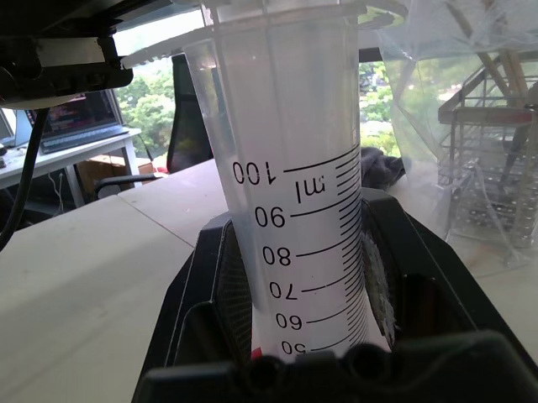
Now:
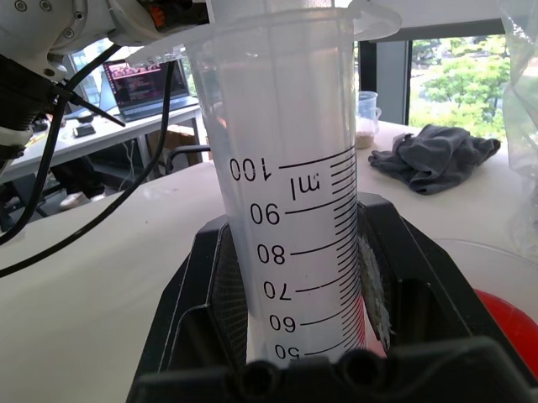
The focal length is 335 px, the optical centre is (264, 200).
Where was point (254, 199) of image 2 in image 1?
moved
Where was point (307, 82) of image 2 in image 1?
moved
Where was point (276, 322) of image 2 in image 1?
moved
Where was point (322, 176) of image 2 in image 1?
moved
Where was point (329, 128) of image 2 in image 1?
moved
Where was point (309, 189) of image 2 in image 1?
moved
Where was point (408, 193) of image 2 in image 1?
hidden
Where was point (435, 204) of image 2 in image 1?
hidden
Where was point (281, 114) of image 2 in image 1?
moved
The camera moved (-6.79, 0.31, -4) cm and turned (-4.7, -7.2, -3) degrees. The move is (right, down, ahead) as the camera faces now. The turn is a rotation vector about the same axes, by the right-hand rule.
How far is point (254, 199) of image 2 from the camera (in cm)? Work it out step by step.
In image 1: it moved, so can't triangulate
Depth ≈ 7.3 cm
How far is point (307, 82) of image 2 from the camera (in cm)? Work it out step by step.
In image 1: it moved, so can't triangulate
Depth ≈ 6.7 cm
